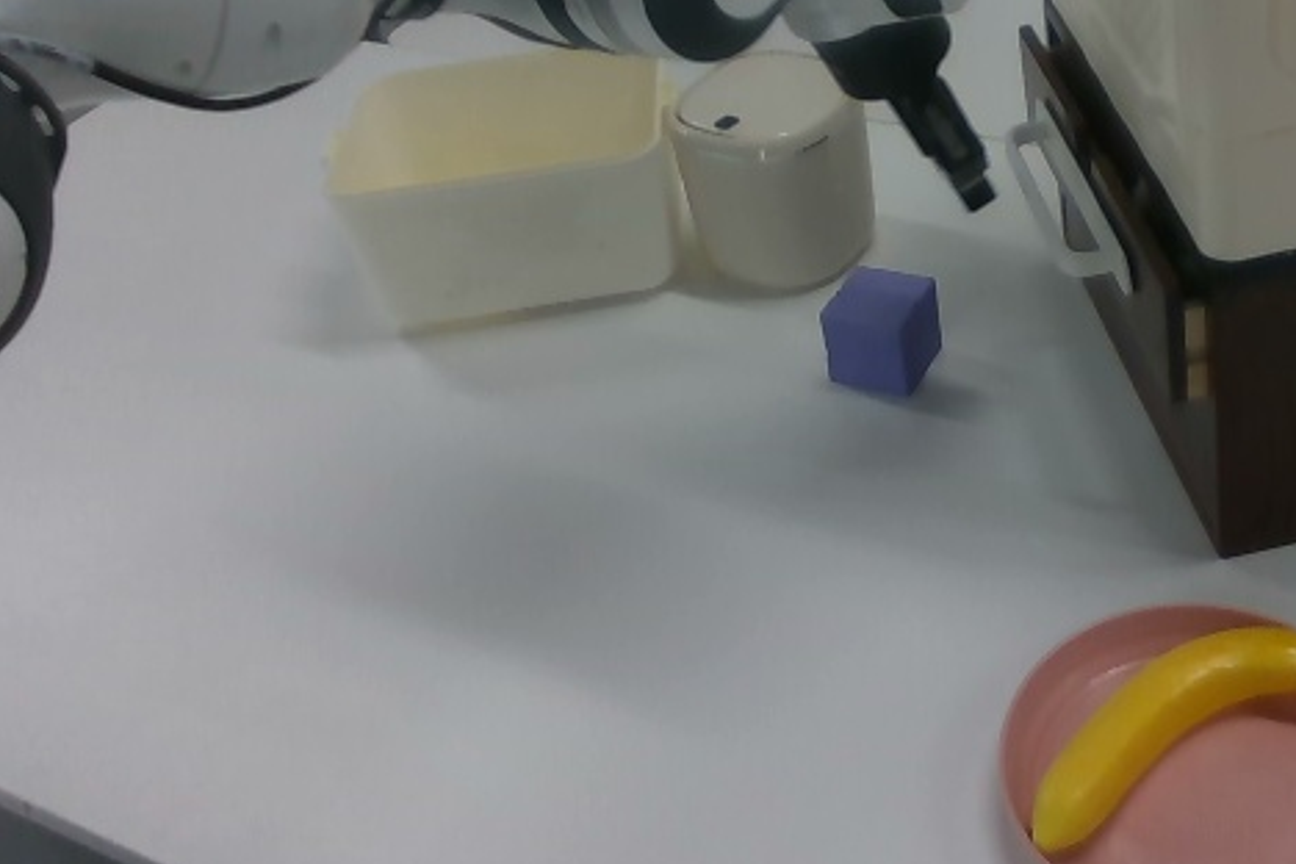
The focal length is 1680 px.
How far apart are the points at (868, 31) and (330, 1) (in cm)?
34.5
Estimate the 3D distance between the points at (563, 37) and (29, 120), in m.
0.337
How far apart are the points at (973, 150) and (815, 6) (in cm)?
12.9
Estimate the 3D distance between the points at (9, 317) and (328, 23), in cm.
16.5
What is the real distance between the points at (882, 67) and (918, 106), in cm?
3.5
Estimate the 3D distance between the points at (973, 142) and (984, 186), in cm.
8.6
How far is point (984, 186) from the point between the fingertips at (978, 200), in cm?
2.3
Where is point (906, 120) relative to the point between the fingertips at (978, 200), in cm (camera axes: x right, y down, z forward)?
-4.6, -4.6, -7.7
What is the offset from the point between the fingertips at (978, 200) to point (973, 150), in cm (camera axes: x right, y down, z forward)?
-0.9, -2.7, -10.1
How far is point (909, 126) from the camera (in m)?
0.985
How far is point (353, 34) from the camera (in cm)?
67.3
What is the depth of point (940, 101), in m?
0.957
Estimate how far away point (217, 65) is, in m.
0.635
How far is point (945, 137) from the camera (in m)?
0.959
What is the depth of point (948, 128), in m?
0.959
